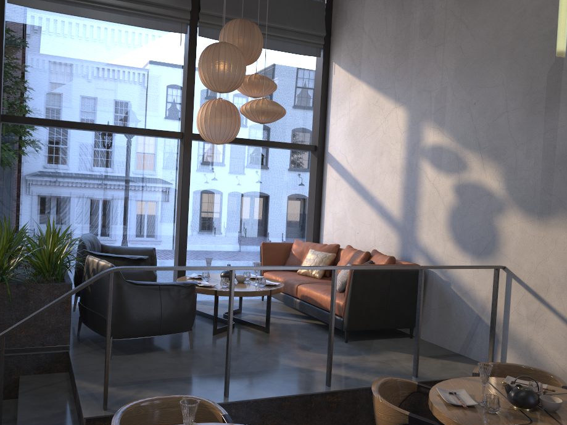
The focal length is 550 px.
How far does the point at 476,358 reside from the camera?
4.76 metres

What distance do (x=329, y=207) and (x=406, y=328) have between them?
2242 mm

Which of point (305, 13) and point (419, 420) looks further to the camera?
point (305, 13)

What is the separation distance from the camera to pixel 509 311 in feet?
14.6

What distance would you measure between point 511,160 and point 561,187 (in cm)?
52

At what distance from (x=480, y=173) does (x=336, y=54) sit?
121 inches

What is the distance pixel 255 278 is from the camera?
17.9ft

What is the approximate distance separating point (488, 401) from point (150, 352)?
104 inches

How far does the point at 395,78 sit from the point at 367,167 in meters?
1.05

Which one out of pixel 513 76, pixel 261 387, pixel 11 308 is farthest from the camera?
pixel 513 76

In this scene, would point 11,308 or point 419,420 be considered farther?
point 11,308

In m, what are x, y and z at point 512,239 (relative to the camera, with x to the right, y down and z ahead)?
(1.85, 0.21, 4.46)

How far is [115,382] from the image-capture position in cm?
368

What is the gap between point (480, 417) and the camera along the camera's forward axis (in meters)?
2.91

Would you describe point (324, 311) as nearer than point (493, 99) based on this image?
No

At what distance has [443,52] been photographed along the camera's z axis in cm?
530

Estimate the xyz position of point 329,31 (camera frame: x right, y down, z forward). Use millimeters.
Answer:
(611, -2402, 7278)

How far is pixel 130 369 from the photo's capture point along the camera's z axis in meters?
3.97

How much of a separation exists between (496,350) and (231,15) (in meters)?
4.74

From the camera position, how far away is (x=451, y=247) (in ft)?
16.7

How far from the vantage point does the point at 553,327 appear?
13.4 ft

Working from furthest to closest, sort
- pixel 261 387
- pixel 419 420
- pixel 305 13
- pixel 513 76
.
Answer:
pixel 305 13 → pixel 513 76 → pixel 261 387 → pixel 419 420

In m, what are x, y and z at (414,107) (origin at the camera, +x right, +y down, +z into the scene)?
(1.35, -1.08, 5.65)
